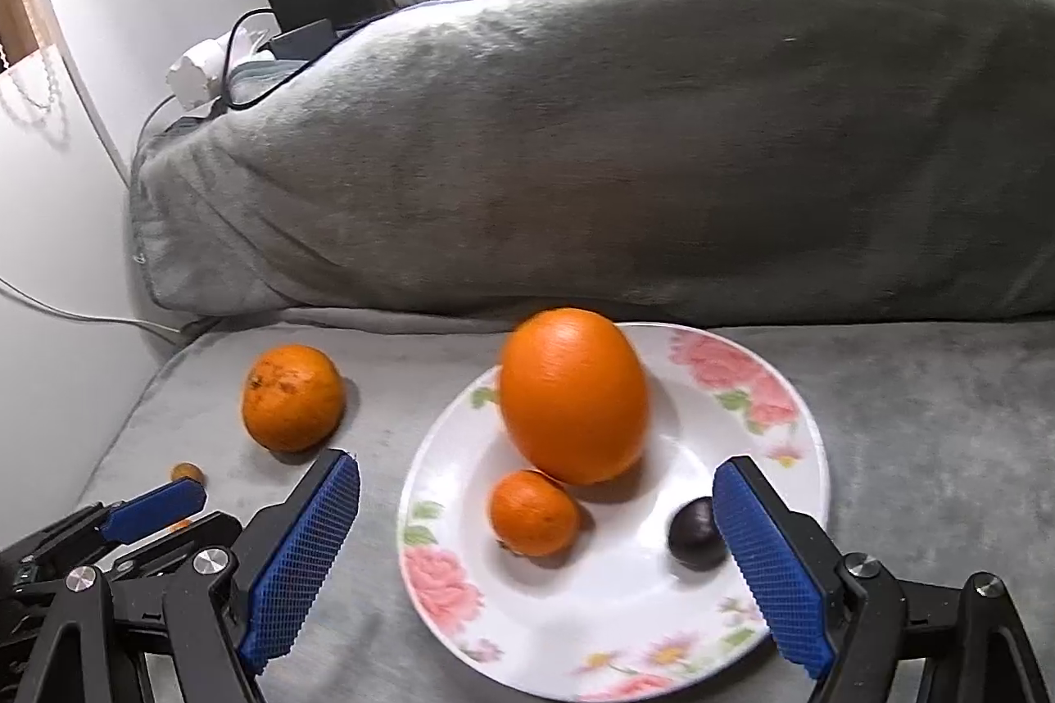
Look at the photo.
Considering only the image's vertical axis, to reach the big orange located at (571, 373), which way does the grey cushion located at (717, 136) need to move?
down
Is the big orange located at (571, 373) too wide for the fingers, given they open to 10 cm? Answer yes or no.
No
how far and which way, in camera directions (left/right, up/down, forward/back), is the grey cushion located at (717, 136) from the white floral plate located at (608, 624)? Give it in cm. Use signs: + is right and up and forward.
5, 20, 4
